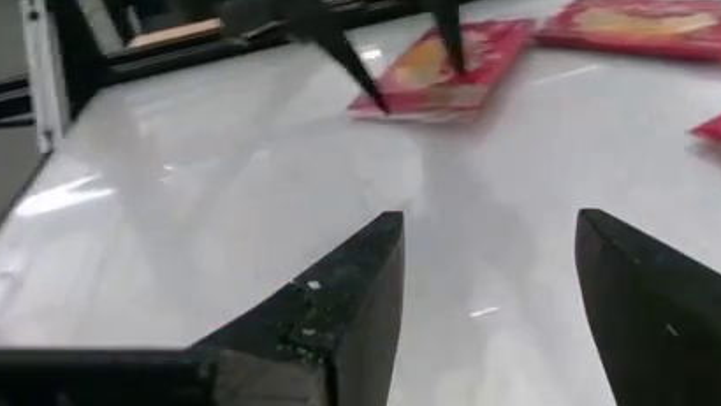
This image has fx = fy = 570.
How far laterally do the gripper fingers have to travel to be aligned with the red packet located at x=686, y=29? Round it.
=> Right by 0.18 m
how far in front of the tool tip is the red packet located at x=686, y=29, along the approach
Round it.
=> 0.34 m
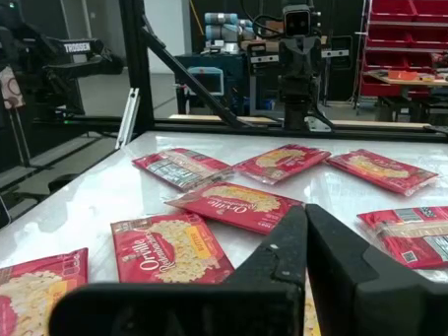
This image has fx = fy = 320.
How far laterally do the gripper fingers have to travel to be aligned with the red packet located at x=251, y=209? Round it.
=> Left by 0.04 m
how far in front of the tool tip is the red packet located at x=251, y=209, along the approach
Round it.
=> 0.27 m
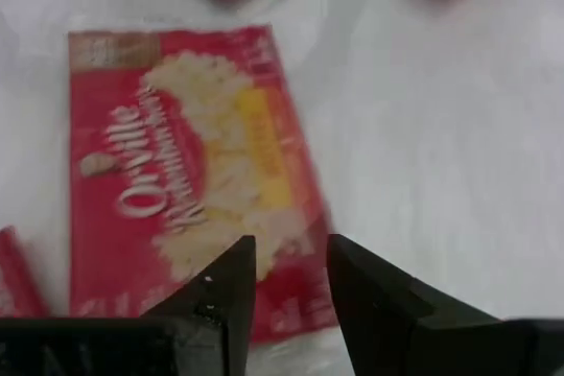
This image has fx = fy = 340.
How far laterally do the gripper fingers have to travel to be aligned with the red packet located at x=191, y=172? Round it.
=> Left by 0.04 m
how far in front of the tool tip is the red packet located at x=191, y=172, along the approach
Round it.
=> 0.04 m
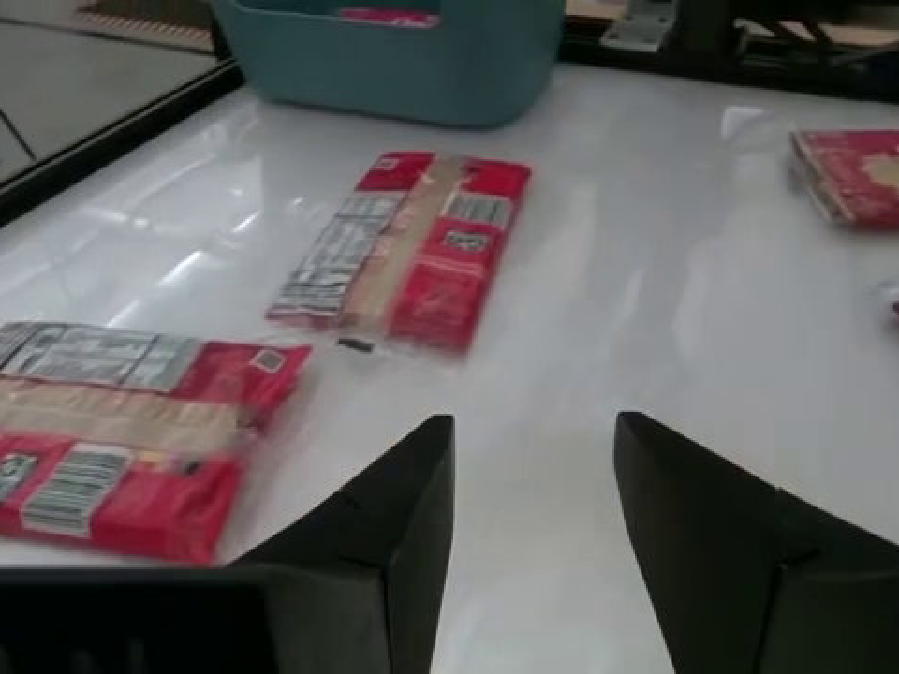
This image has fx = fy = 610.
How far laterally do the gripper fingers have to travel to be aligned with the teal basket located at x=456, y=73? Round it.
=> Left by 0.03 m
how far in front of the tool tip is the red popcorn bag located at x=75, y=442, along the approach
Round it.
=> 0.11 m
